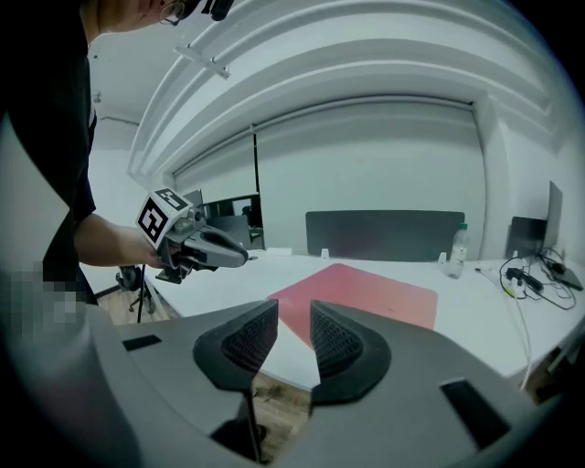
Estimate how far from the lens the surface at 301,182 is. The camera depth at the surface at 301,182 is 98.6 cm.
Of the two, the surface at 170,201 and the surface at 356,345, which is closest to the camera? In the comparison between the surface at 170,201 and the surface at 356,345, the closer to the camera is the surface at 356,345.
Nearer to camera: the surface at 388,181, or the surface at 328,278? Between the surface at 328,278 and the surface at 388,181, the nearer to the camera turns out to be the surface at 328,278.
